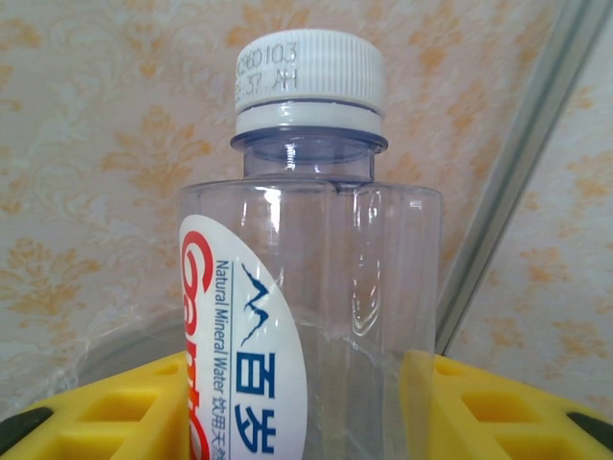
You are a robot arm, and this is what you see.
(1) Which way in the image, up or down, should the robot move the small bottle to put it at the white cap at (x=292, y=72)?
Solution: Up.
(2) Is the white cap at (x=292, y=72) narrow enough to be grasped by fingers that can open only to 3 centimetres?
Solution: Yes.
